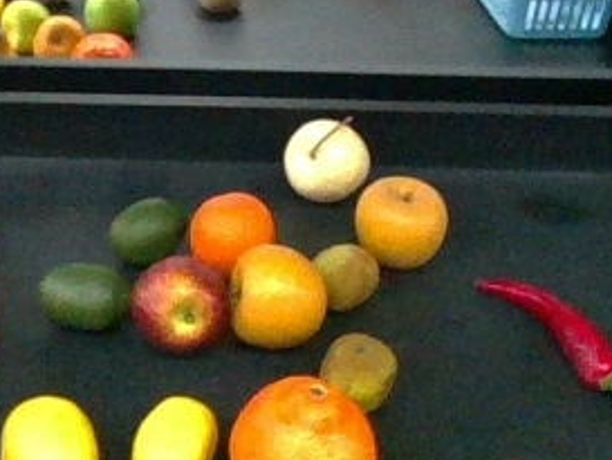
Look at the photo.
What's the depth to the point at <590, 75>?
A. 57 centimetres
B. 117 centimetres

B

Which has the larger distance to the camera, the point at <263, 146> or the point at <581, 41>?
A. the point at <581, 41>
B. the point at <263, 146>

A

Any idea how far the point at <514, 272> is from the point at <590, 75>?
A. 40 centimetres
B. 58 centimetres

A

The point at <377, 330> — depth?
A. 9 centimetres
B. 80 centimetres
C. 38 centimetres
D. 18 centimetres

B

I want to know how far the point at <525, 245> is from the camera.
A. 282 centimetres
B. 53 centimetres
C. 93 centimetres
D. 162 centimetres

C

Tell me the distance from the viewpoint to the point at <514, 272>.
A. 89 centimetres
B. 170 centimetres
C. 24 centimetres
D. 46 centimetres

A

Next, the distance between the point at <263, 146> and the point at <581, 41>.
A. 152 centimetres
B. 71 centimetres

B

how far is the point at <377, 330> from the point at <525, 245> in real life
A. 5 centimetres
B. 10 centimetres
C. 22 centimetres

C

